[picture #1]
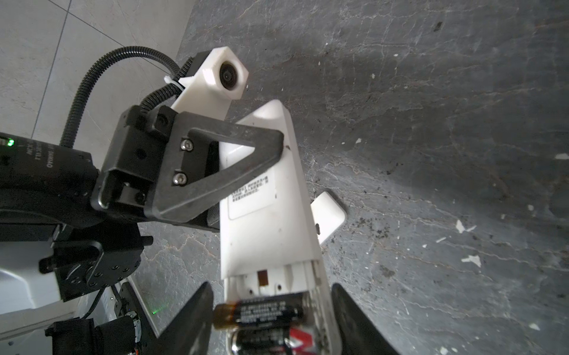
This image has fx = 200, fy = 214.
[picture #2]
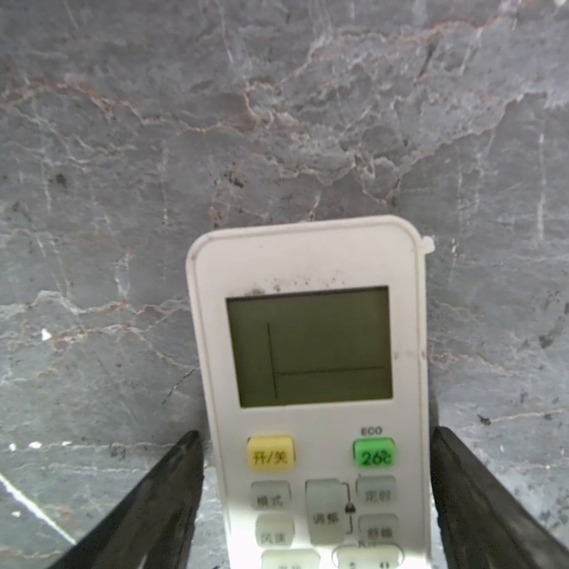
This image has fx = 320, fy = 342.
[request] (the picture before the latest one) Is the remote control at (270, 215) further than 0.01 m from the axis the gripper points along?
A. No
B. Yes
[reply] B
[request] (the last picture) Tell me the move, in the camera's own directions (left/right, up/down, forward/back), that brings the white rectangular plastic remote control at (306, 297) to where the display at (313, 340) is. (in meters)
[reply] right: 0.001 m, down: 0.010 m, forward: 0.002 m
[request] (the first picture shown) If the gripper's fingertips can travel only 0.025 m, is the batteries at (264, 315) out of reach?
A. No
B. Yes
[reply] A
